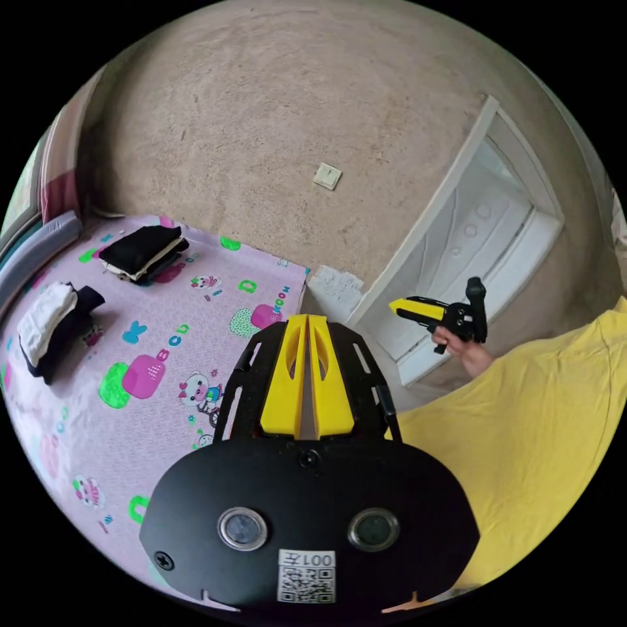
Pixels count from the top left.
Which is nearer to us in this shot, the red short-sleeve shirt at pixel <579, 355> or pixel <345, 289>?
The camera can't see the red short-sleeve shirt from here.
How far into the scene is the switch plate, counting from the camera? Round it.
Depth: 79 cm.
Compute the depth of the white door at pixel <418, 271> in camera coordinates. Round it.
Its depth is about 173 cm.
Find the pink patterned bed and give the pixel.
<162, 339>
